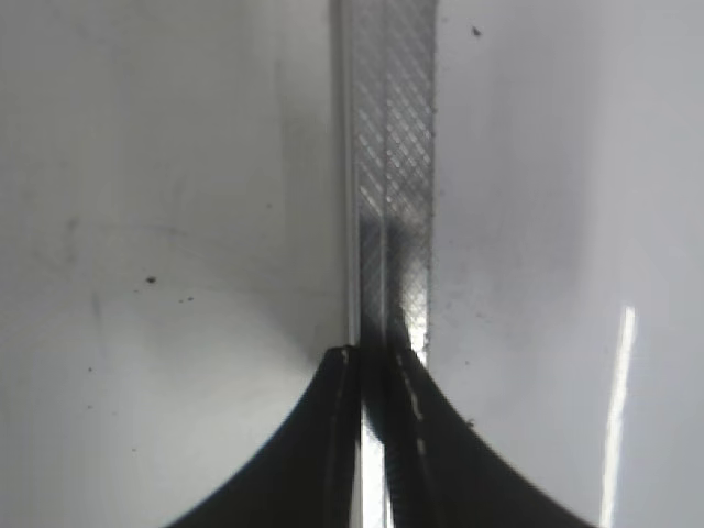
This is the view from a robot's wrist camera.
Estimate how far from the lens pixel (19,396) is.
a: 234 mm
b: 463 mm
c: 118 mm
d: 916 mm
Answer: c
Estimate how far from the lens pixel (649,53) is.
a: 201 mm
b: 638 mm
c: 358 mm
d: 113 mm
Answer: d
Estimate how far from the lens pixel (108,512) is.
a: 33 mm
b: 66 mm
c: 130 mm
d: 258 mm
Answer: c
